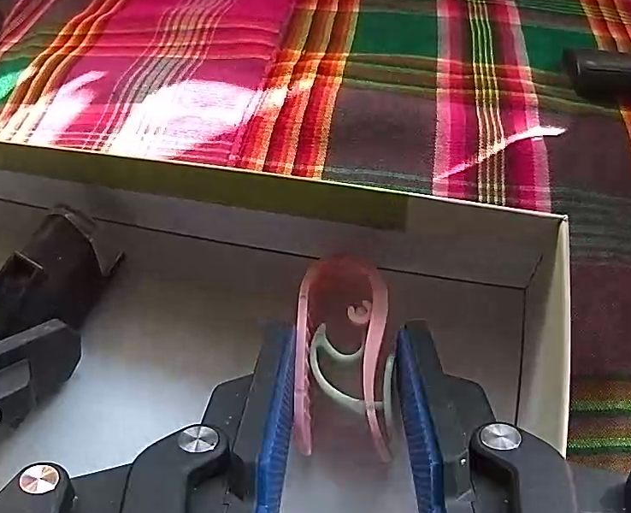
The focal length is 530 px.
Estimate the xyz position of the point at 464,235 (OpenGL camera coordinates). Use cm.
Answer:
(3.6, 0.5, -12.4)

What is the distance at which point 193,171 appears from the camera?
0.427ft

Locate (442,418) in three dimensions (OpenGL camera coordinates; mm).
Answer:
(21, -28, -86)

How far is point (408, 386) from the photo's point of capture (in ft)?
0.33

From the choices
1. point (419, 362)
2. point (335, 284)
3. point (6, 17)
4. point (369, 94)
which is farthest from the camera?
point (6, 17)

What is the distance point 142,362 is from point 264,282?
42 mm

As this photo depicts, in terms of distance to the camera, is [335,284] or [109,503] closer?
[109,503]

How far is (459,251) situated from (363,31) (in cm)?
12.9

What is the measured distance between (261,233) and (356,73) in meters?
0.09

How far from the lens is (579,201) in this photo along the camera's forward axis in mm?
156

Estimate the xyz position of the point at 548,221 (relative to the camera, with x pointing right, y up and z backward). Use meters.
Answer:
(0.053, 0.007, -0.111)

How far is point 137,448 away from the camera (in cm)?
12.8

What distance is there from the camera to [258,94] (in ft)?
0.64

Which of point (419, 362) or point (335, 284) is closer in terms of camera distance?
point (419, 362)

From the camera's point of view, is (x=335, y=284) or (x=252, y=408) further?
(x=335, y=284)

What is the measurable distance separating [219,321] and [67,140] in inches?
4.32

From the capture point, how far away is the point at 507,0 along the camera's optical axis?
0.22 metres

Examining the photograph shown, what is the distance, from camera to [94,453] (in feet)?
0.42

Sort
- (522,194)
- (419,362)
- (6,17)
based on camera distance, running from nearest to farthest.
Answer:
(419,362), (522,194), (6,17)

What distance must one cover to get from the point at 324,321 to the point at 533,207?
7.9 centimetres

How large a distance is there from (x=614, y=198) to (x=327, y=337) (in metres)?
0.11

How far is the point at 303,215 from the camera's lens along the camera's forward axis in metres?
0.13

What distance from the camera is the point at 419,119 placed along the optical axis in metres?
0.18
